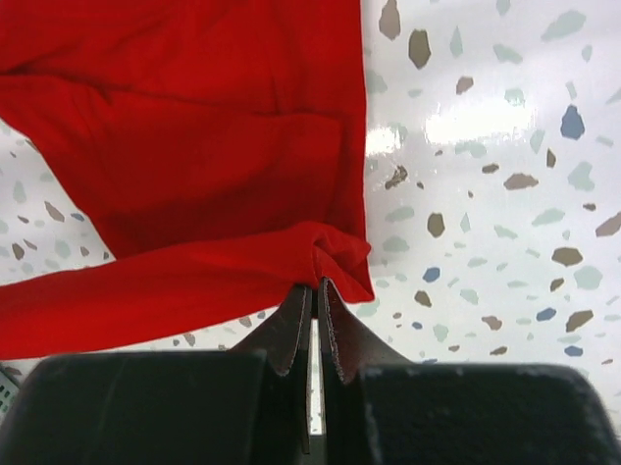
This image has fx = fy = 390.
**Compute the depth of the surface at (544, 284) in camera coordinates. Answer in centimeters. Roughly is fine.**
29 cm

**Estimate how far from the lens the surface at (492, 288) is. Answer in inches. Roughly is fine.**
12 in

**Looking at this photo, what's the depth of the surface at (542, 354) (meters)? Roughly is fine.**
0.33 m

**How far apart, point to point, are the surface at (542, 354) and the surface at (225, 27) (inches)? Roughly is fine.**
14 in

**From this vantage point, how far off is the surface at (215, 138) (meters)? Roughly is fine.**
0.27 m

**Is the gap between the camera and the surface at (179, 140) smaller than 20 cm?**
No

